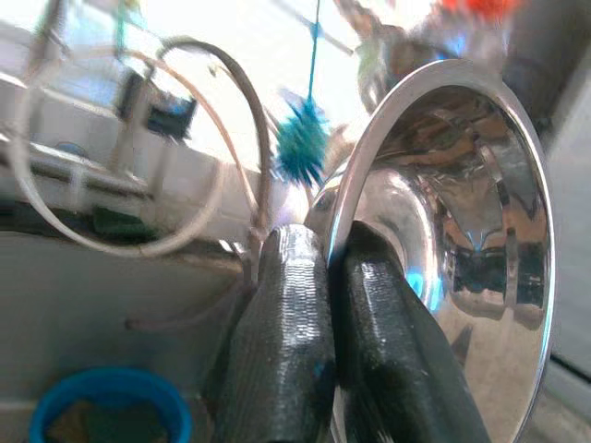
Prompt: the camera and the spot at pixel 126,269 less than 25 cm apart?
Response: no

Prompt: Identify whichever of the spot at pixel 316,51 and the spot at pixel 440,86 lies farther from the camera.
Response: the spot at pixel 316,51

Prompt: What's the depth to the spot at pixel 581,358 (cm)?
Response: 53.1 cm

